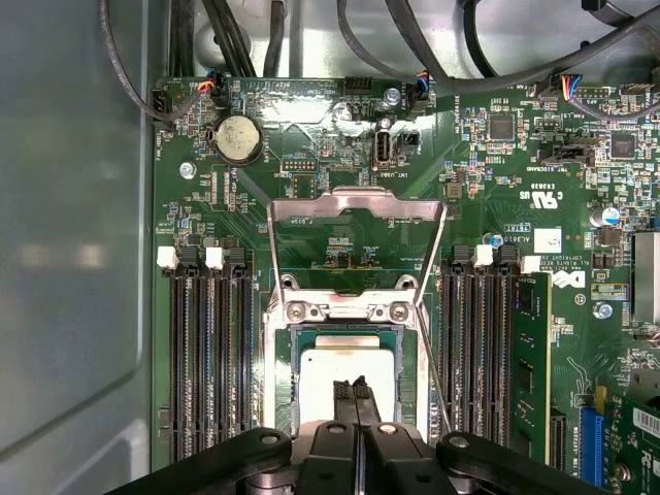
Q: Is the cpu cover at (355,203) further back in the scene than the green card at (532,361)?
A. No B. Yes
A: A
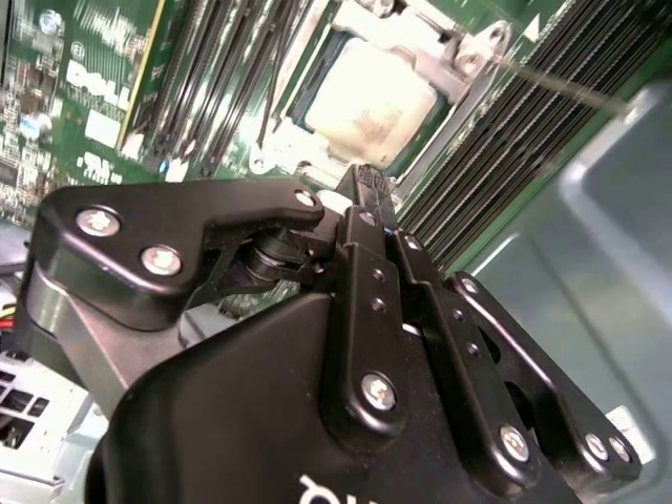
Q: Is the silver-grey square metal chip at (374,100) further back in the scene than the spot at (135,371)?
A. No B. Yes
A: B
